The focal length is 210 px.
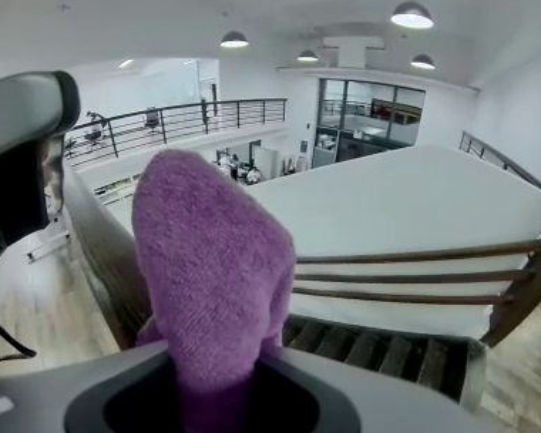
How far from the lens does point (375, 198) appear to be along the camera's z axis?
1.449 metres

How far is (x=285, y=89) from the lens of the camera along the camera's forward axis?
7.594 meters

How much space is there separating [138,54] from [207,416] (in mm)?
5476

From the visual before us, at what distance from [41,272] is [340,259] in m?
2.654

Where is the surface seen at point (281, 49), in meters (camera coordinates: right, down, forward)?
(0.612, -5.634, 6.488)

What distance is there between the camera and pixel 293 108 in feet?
25.434

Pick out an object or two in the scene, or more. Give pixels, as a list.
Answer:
- handrail [104, 251]
- cloth [207, 262]

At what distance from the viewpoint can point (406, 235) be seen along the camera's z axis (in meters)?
1.372

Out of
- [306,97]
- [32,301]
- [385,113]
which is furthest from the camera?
[306,97]

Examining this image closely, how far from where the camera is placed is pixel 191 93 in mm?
6138

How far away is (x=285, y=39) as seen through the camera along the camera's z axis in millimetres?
6337

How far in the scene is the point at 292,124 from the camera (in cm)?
801.8

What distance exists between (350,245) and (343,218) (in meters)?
0.219

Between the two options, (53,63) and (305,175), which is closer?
(305,175)

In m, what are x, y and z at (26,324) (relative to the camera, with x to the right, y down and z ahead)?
(-1.686, 0.756, 0.786)

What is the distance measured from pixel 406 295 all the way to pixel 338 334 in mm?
670

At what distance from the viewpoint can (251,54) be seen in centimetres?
572.3

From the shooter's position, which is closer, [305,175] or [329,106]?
[305,175]
